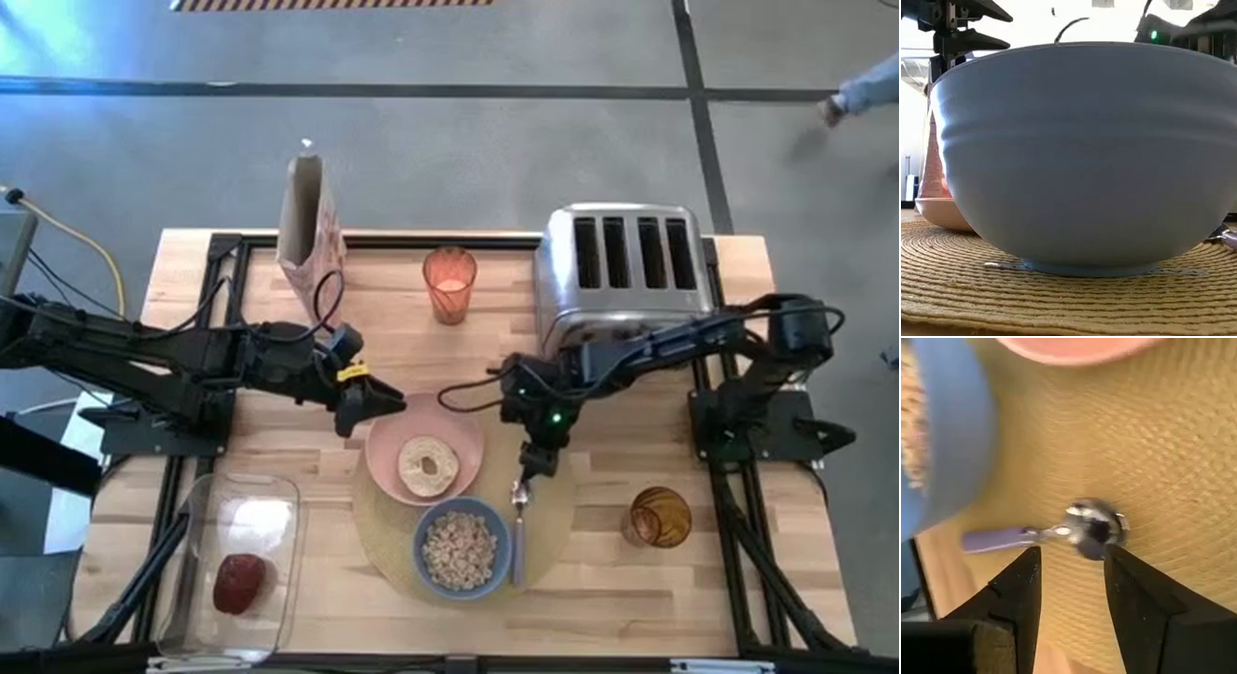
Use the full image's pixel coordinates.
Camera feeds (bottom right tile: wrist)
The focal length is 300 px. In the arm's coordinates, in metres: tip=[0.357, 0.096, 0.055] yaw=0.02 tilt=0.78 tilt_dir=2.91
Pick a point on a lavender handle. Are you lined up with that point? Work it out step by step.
Lavender handle: at (1001, 538)
Spot straight below the gripper: (1149, 528)
Gap right in the image ≈ -0.109 m
Gap up in the image ≈ -0.026 m
Image right, in the arm's axes = (cos(yaw), sin(yaw)) = (cos(0.02), sin(0.02)) = (1.000, 0.020)
Image up, in the arm's axes = (-sin(yaw), cos(yaw)) = (-0.020, 1.000)
Move = gap right × image right + gap up × image up = -0.109 × (1.000, 0.020) + (-0.026) × (-0.020, 1.000) = (-0.108, -0.028) m
Goal = tip + move = (0.357, 0.096) + (-0.108, -0.028) = (0.249, 0.068) m
Distance to move = √((-0.108)² + (-0.028)²) = 0.112 m
Lined up (within 0.02 m)? 0.112 ≥ 0.02, so no
